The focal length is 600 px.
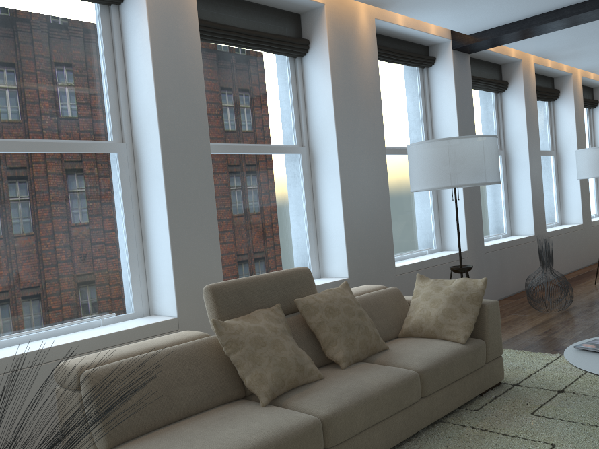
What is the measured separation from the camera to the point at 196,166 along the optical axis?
13.2ft

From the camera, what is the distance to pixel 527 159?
7908 millimetres

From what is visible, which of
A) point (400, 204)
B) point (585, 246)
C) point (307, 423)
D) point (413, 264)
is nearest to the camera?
point (307, 423)

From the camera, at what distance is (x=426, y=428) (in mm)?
3302

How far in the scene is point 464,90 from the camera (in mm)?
6711

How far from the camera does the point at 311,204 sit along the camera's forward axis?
530cm

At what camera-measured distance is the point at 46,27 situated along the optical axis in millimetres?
3724

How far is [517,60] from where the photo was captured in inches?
309

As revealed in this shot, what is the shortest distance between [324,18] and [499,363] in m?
3.11

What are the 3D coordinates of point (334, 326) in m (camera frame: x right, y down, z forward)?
(0.20, 0.58, 3.41)

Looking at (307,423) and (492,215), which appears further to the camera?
(492,215)

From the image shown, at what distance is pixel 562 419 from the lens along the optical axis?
128 inches

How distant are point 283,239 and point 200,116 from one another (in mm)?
1408

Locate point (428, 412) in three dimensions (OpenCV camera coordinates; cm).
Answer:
(71, 104, 326)

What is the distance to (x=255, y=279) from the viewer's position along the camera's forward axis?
340 centimetres

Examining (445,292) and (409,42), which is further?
(409,42)

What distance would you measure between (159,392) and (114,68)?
2.32 meters

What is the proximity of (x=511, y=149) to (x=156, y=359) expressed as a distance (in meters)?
6.55

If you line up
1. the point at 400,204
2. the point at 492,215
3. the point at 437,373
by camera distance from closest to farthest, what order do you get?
the point at 437,373, the point at 400,204, the point at 492,215

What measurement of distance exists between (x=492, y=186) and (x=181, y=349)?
593 cm

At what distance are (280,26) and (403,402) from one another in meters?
3.34

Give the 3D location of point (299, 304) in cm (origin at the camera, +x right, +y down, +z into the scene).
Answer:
(0, 46, 343)

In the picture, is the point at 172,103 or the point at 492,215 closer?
the point at 172,103
